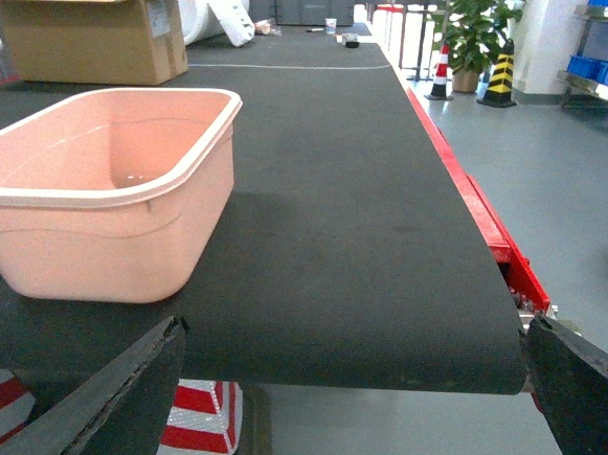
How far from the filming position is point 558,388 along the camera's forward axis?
0.281 feet

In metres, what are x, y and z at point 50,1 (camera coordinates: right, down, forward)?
(-0.672, -0.602, 1.138)

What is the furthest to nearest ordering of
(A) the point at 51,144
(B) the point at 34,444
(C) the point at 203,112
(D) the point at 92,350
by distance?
(C) the point at 203,112 > (A) the point at 51,144 > (D) the point at 92,350 > (B) the point at 34,444

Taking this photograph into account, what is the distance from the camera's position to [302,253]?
516mm

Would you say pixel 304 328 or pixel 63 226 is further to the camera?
pixel 304 328

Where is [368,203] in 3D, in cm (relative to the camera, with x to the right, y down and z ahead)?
(9.8, -3.6, 63.1)

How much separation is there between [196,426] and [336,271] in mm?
672

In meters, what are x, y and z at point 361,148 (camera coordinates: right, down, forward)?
(0.115, -0.158, 0.836)

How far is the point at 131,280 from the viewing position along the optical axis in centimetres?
40.2

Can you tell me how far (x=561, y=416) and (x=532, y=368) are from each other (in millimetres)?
11

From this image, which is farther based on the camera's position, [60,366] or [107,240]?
[60,366]

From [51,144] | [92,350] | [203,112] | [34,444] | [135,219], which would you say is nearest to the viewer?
[34,444]

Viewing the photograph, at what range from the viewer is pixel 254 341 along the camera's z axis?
0.416 metres

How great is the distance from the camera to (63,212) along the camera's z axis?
1.151ft

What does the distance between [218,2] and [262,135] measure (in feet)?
4.390

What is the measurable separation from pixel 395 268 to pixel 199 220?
9.03 inches

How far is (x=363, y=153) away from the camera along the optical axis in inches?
32.00

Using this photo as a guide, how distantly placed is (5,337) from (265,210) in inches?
13.18

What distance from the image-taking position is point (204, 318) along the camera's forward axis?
430mm

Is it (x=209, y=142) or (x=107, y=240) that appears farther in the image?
(x=209, y=142)

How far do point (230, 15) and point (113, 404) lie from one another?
7.188ft

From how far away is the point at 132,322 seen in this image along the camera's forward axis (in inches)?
16.82

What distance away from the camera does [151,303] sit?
17.36 inches
